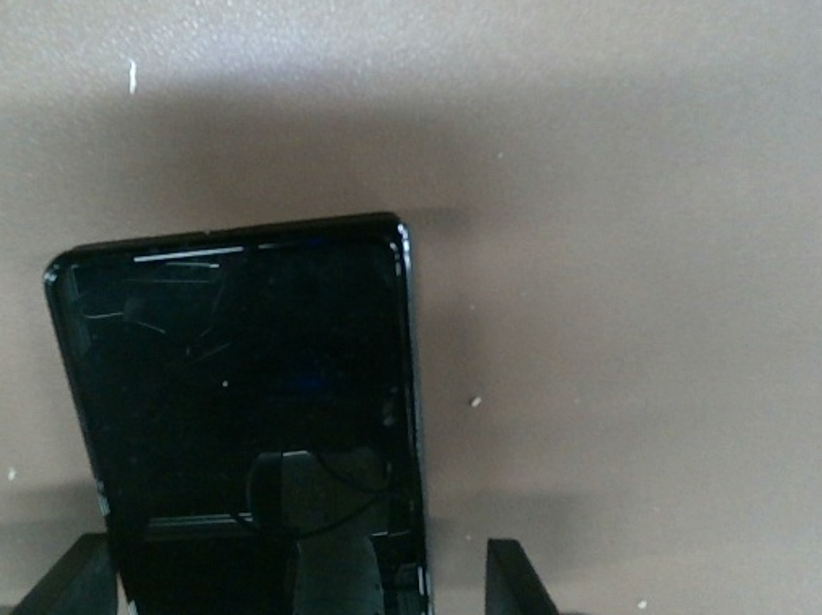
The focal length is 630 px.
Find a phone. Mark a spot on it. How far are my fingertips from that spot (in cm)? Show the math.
Where the fingertips would meet: at (307, 552), depth ~ 16.4 cm
Phone: at (237, 361), depth ~ 12.5 cm
Ahead = object depth - fingertip depth = 12.5 - 16.4 = -3.9 cm
Right of the fingertips ~ -1.1 cm
Down from the fingertips ~ -5.2 cm
Total distance = sqrt(ahead**2 + right**2 + down**2) = sqrt((-3.9)**2 + (-1.1)**2 + (-5.2)**2) = 6.6 cm
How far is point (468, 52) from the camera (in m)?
0.120
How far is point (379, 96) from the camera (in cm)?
12.2
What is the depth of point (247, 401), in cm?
12.7
